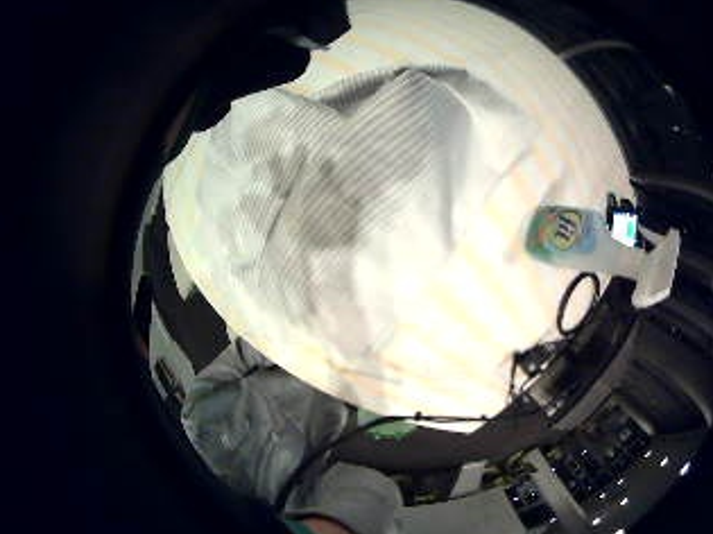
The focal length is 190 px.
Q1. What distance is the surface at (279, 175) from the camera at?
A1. 20.4 cm

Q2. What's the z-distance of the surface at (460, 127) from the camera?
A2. 15.0 cm

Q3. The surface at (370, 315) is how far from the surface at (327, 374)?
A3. 15.8 cm

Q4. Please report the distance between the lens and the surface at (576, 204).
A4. 13.6 cm

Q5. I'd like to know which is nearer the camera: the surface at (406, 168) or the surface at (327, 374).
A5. The surface at (406, 168)

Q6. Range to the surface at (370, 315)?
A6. 22.8 cm

